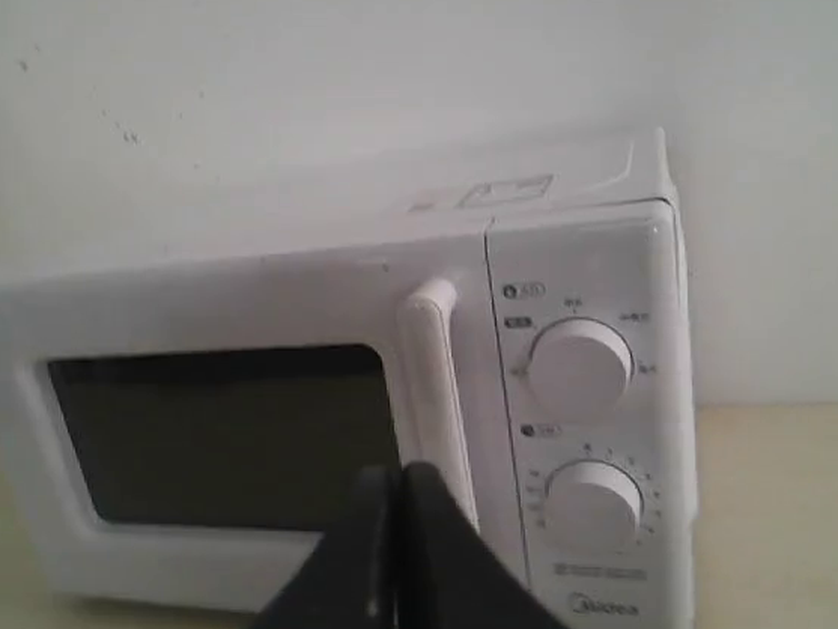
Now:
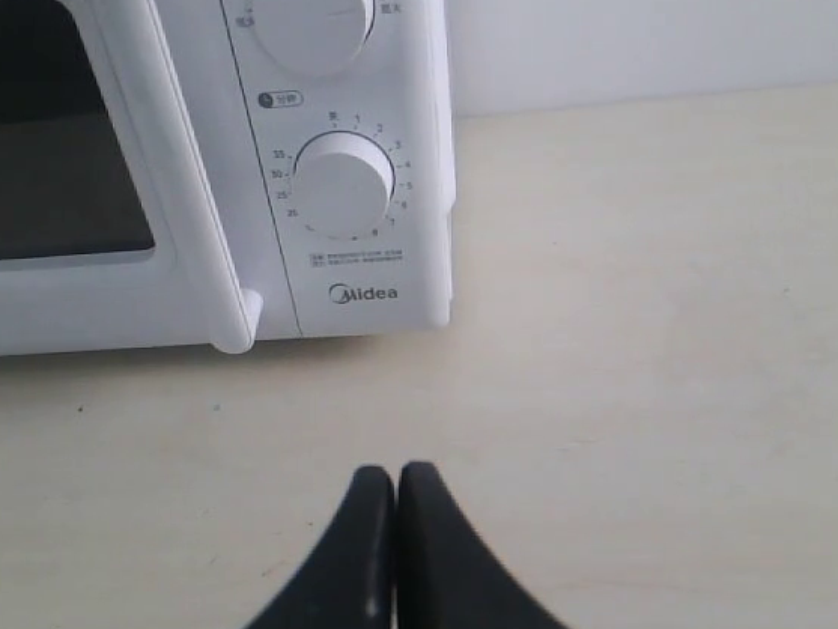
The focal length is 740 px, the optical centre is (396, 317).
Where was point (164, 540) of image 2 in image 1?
out of view
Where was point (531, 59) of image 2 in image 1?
[764, 357]
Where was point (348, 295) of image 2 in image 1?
[586, 606]
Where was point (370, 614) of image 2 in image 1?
on the gripper
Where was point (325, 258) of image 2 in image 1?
[568, 568]
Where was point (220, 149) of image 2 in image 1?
[482, 464]
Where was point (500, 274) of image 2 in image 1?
[743, 590]
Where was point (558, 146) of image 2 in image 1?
[799, 447]
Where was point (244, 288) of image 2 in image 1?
hidden
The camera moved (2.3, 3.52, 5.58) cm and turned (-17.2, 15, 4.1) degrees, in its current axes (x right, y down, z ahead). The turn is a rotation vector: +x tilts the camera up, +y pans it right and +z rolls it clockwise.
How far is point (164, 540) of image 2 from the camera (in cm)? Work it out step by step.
In image 1: out of view, so can't triangulate
Depth ≈ 34.3 cm
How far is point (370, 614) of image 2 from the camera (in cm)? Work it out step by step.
In image 1: it moves with the camera, so can't triangulate
Depth ≈ 7.7 cm
